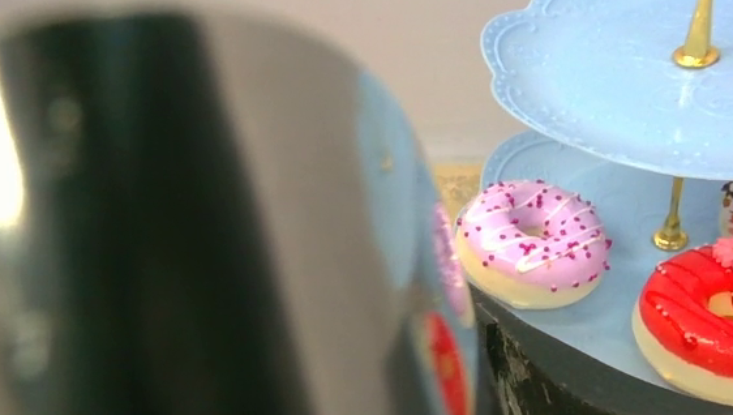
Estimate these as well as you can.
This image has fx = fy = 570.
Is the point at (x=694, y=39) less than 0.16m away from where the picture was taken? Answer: no
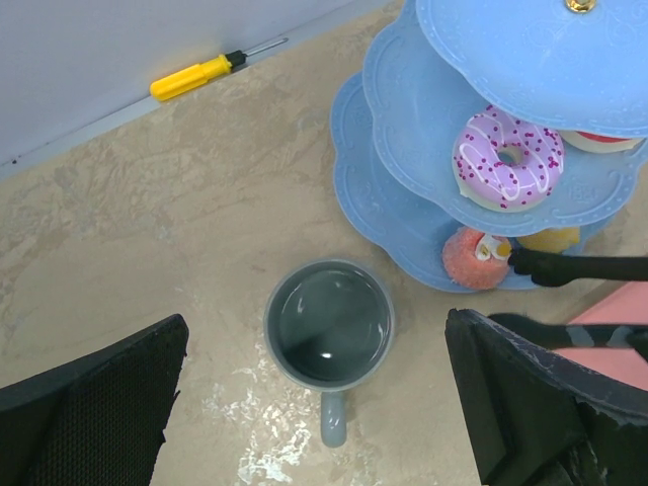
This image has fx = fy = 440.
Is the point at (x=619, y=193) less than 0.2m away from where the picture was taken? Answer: no
